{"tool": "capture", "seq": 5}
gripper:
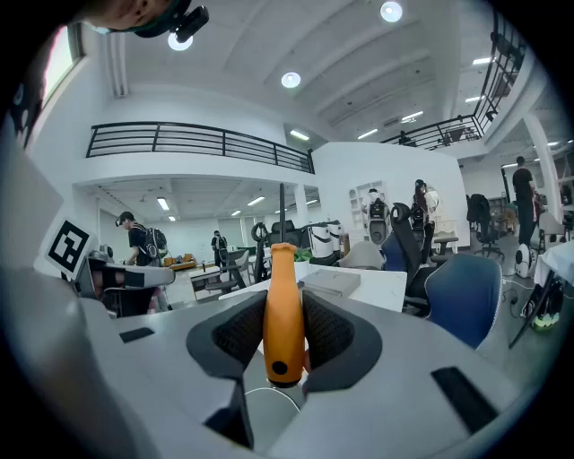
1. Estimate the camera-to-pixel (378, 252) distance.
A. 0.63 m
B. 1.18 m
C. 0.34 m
B
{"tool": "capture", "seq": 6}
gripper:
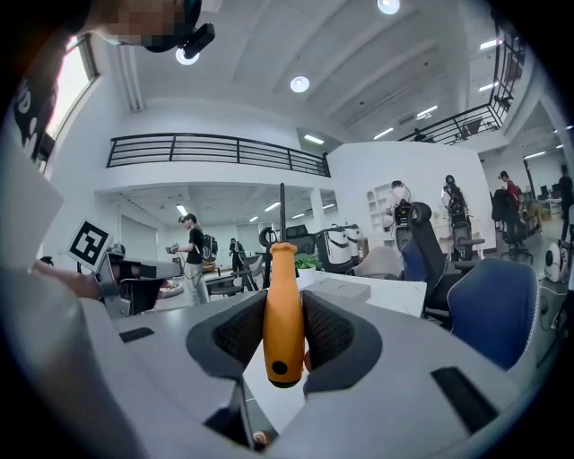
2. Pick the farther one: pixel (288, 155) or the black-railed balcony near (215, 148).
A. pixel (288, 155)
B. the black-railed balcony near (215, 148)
A
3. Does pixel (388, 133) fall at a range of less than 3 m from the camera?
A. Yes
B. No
B
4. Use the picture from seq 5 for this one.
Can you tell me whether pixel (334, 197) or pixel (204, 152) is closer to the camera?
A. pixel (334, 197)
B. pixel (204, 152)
B
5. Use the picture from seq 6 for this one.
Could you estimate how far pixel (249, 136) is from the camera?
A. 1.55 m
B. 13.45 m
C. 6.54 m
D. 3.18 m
D
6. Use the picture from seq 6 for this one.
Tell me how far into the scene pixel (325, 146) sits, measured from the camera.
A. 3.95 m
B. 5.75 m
B
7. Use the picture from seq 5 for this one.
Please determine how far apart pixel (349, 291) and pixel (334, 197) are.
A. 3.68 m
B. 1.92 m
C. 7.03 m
A
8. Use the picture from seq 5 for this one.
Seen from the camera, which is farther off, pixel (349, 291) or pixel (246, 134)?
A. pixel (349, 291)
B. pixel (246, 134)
B
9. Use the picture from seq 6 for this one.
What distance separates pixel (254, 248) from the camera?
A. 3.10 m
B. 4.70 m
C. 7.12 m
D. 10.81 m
C
